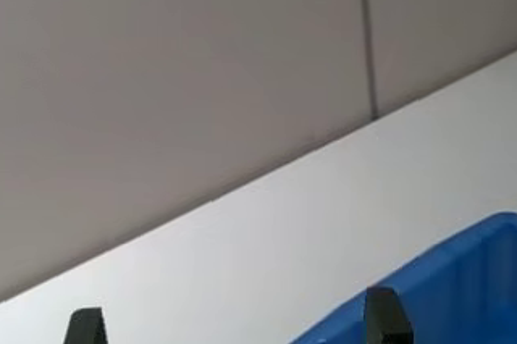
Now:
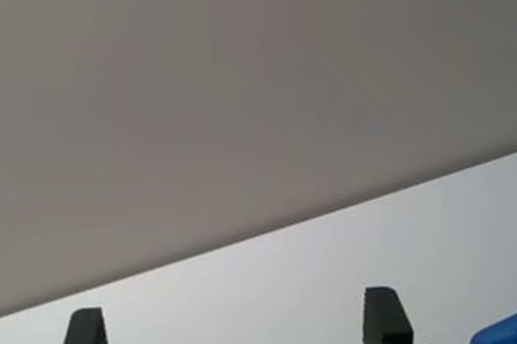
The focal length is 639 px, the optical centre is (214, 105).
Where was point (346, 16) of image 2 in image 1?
[130, 32]
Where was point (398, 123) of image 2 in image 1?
[199, 135]
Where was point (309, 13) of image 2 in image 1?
[89, 32]
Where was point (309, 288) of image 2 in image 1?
[122, 324]
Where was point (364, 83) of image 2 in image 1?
[158, 99]
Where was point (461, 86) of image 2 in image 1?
[257, 91]
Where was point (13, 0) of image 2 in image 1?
out of view
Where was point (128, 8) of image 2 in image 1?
out of view
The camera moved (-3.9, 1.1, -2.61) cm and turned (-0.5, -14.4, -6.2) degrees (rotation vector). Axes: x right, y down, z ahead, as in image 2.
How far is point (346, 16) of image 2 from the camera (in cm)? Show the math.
Same point in image 1: (130, 32)
Lens distortion: small
With the camera's turn undone = (130, 32) rotated by (0.5, 14.4, 6.2) degrees = (300, 26)
Disparity in x = 300 − 346 = -46 px
Pixels from centre = 300 − 214 = 86 px
Depth = (focal length × move right − pixels from centre × move ahead) / disparity = (639 × (-3.9) − 86 × (-2.61)) / (-46) = (-2492.1 − (-224.46)) / (-46) = -2267.64 / (-46) = 49.3 cm
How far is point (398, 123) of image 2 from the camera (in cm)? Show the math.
Same point in image 1: (199, 135)
Lens distortion: small
With the camera's turn undone = (199, 135) rotated by (0.5, 14.4, 6.2) degrees = (359, 137)
Disparity in x = 359 − 398 = -39 px
Pixels from centre = 359 − 214 = 145 px
Depth = (focal length × move right − pixels from centre × move ahead) / disparity = (639 × (-3.9) − 145 × (-2.61)) / (-39) = (-2492.1 − (-378.45)) / (-39) = -2113.65 / (-39) = 54.2 cm
